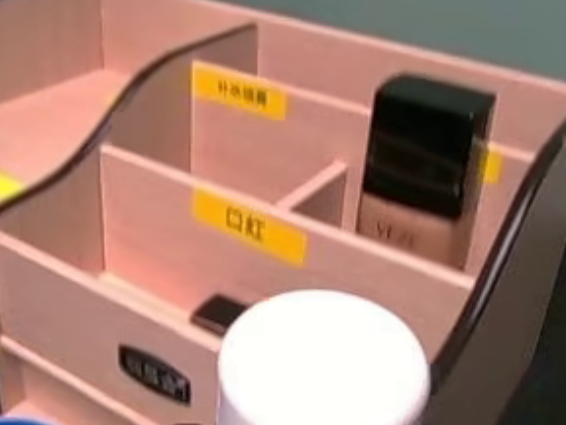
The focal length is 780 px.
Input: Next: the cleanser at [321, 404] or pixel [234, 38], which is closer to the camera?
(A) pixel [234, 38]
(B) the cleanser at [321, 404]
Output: B
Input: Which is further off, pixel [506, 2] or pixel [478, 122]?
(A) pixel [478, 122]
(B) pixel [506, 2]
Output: B
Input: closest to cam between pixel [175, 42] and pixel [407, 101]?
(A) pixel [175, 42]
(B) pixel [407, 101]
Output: B
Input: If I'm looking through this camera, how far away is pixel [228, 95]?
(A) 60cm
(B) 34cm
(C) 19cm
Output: B
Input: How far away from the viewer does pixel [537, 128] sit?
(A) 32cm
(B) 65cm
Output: A
